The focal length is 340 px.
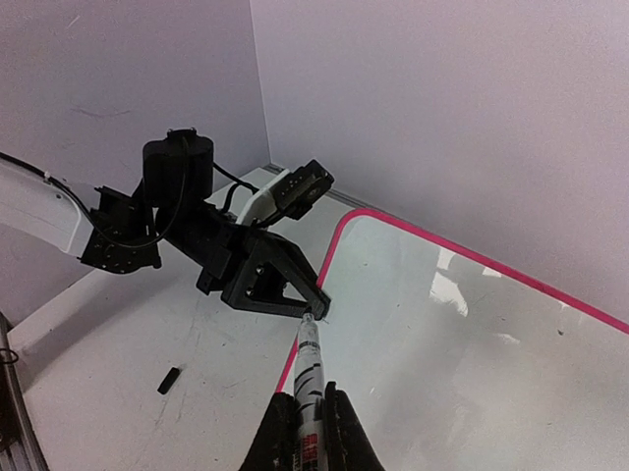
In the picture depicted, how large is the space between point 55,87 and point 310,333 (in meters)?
0.592

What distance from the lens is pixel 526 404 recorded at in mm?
177

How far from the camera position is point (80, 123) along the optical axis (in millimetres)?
486

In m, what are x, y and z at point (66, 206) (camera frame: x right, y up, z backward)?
(-0.220, 0.027, -0.256)

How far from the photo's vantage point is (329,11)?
51.5 cm

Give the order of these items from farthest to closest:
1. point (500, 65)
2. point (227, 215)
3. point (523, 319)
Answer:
point (500, 65) > point (227, 215) > point (523, 319)

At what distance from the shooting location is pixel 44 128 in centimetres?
43.8

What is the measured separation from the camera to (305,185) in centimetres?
29.0

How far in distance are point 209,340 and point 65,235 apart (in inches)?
10.43

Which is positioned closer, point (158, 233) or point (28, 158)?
point (158, 233)

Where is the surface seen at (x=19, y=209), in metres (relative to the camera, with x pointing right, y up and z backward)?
(-0.254, 0.024, -0.224)

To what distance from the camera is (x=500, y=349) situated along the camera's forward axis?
191 millimetres

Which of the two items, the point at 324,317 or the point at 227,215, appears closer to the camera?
the point at 324,317

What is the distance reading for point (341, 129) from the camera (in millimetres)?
657

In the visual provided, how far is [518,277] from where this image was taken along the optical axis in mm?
189

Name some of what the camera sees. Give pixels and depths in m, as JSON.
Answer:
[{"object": "striped marker", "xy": [310, 368], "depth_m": 0.104}]

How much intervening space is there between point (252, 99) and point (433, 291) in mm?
686

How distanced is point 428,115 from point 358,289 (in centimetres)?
37.9
